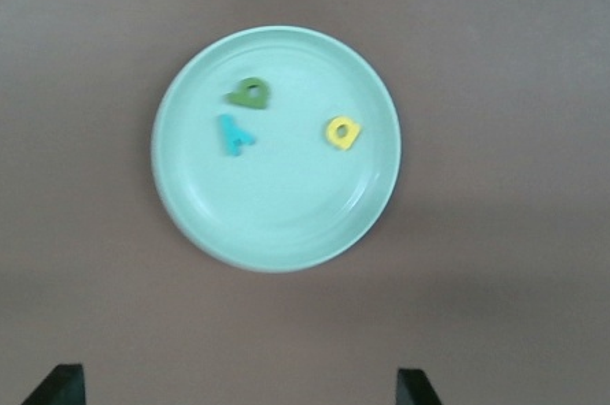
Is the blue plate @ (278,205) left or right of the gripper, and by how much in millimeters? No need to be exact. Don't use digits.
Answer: Twelve millimetres to the right
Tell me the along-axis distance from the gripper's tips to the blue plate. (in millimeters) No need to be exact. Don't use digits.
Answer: Two hundred ninety-six millimetres
